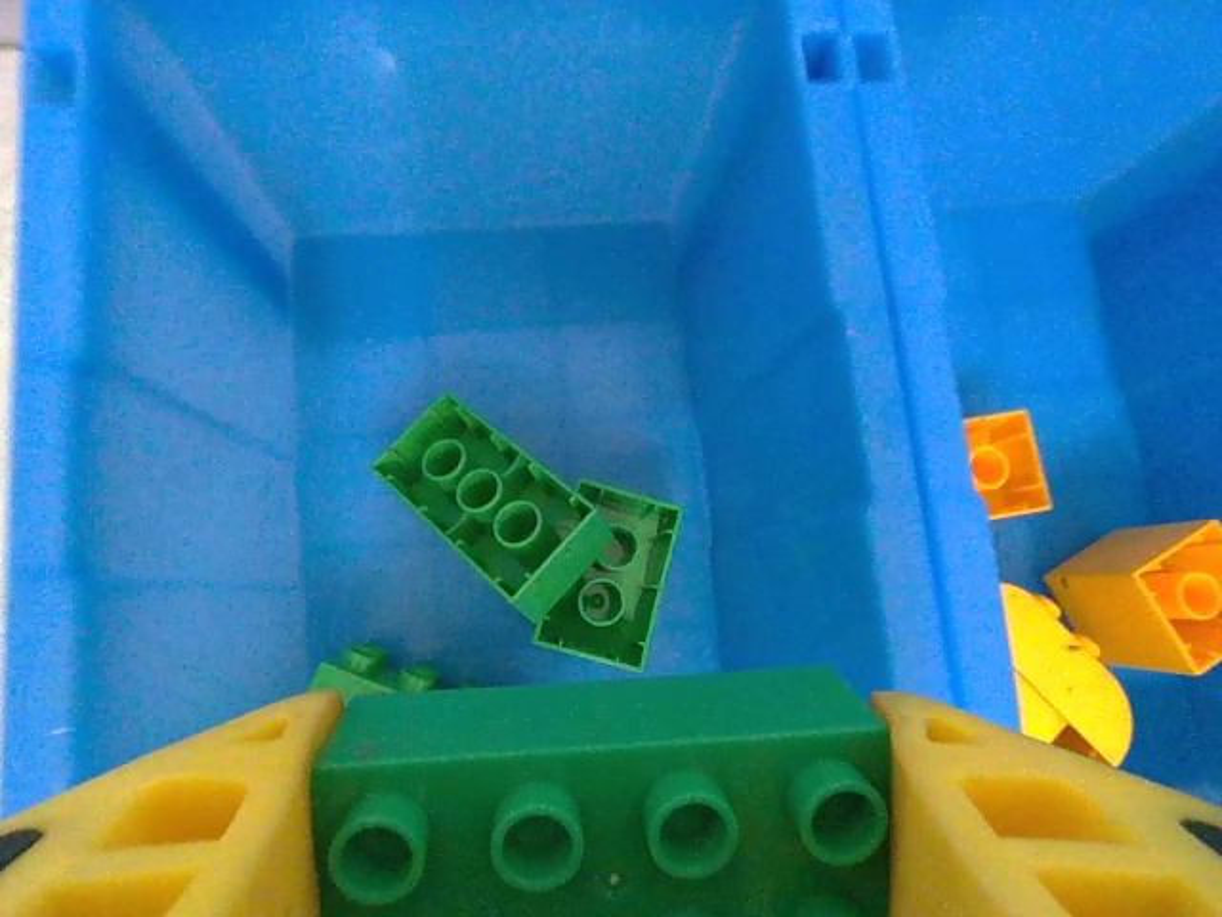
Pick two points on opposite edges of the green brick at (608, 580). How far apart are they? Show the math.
Actual size ≈ 4.6 cm
Edge pixels: (588, 656), (632, 493)
Apparent size = √((632 − 588)² + (656 − 493)²) = 169 px
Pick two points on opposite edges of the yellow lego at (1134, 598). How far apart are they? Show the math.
Actual size ≈ 4.0 cm
Edge pixels: (1134, 530), (1134, 665)
Apparent size = 665 − 530 = 135 px
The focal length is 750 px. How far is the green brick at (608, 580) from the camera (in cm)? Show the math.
Distance from the camera = focal length × actual size / apparent size = 750 × 4.6 / 169 = 20.4 cm
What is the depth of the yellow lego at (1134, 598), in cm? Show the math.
Distance from the camera = focal length × actual size / apparent size = 750 × 4.0 / 135 = 22.2 cm
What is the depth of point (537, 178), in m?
0.215
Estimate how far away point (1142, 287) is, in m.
0.241
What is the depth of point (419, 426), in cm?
21.1
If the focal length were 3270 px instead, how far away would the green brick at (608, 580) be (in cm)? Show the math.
Distance from the camera = focal length × actual size / apparent size = 3270 × 4.6 / 169 = 89.0 cm
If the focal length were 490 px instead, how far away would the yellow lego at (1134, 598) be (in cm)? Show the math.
Distance from the camera = focal length × actual size / apparent size = 490 × 4.0 / 135 = 14.5 cm
